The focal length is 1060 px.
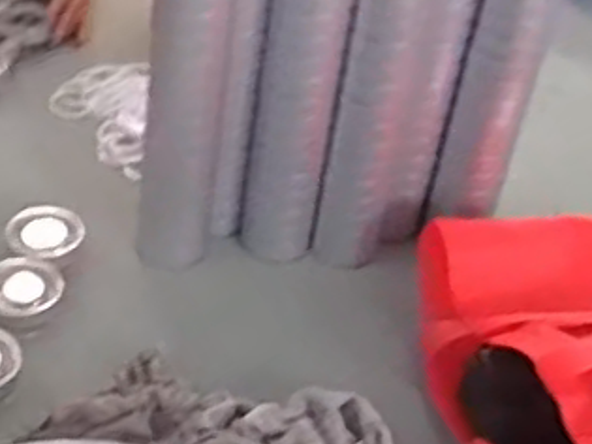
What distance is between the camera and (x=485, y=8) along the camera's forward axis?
0.875 m

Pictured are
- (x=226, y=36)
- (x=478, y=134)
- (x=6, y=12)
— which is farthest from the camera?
(x=6, y=12)

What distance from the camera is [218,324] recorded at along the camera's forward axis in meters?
0.899

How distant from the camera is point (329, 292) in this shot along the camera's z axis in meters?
0.951

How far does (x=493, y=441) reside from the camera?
756 millimetres

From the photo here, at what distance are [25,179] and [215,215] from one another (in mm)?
200

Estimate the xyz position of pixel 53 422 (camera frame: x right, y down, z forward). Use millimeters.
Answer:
(-174, 144, 765)

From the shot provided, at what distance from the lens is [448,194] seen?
0.979 metres

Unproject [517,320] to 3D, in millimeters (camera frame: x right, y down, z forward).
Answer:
(167, 74, 807)

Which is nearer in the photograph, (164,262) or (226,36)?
(226,36)

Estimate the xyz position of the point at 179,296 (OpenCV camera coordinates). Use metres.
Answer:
(-0.098, 0.062, 0.889)

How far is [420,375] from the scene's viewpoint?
0.850 meters

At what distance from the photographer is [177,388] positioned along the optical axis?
30.68 inches

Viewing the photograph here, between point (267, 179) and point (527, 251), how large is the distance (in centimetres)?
23.0

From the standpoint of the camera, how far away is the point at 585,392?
28.65 inches

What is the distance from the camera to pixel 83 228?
0.918 metres

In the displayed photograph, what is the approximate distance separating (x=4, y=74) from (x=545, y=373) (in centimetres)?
68.5

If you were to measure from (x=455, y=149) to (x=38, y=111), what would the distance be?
0.454 m

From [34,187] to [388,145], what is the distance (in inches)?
13.30

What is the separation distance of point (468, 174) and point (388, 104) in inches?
4.40

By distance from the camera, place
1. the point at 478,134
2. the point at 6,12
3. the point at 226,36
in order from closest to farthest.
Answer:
the point at 226,36
the point at 478,134
the point at 6,12

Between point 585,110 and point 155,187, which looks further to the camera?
point 585,110

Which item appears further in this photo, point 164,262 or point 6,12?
point 6,12
